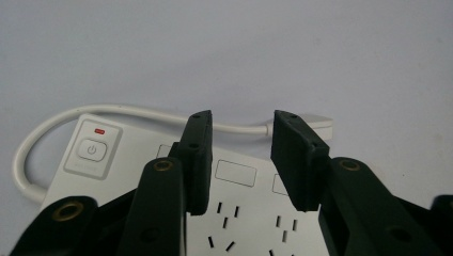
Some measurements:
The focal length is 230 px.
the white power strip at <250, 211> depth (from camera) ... 16.7 centimetres
